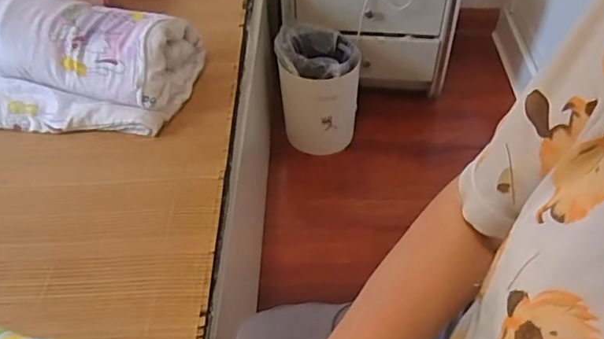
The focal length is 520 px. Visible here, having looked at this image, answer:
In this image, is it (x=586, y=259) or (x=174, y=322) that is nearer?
(x=586, y=259)

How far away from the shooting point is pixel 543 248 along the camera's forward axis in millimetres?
273

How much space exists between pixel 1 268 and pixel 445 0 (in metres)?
1.210

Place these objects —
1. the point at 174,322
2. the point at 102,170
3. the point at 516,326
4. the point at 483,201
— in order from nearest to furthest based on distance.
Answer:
1. the point at 516,326
2. the point at 483,201
3. the point at 174,322
4. the point at 102,170

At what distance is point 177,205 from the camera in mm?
807

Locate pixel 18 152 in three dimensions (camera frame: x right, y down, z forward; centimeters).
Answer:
(-46.7, -2.2, 92.4)

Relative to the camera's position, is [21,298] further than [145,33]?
No

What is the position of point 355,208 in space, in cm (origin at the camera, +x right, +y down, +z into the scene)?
(13.8, 10.2, 130.8)

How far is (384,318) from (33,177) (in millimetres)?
717

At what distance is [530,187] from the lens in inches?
12.86

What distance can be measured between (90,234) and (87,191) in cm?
9.5

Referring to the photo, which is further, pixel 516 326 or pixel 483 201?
pixel 483 201

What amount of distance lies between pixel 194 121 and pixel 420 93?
88.8 cm

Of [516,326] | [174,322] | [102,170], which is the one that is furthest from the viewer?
[102,170]

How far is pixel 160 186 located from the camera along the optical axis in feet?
2.748

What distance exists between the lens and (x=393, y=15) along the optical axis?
4.803 feet

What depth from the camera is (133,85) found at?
91.2 cm

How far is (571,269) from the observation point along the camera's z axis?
25.0 cm

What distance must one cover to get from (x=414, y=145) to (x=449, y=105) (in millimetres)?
212

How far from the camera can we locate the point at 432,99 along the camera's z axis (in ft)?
5.337

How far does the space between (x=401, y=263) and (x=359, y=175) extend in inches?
41.38

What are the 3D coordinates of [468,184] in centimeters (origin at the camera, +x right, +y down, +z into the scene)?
(12.3, 1.1, 37.6)

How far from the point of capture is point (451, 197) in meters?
0.403
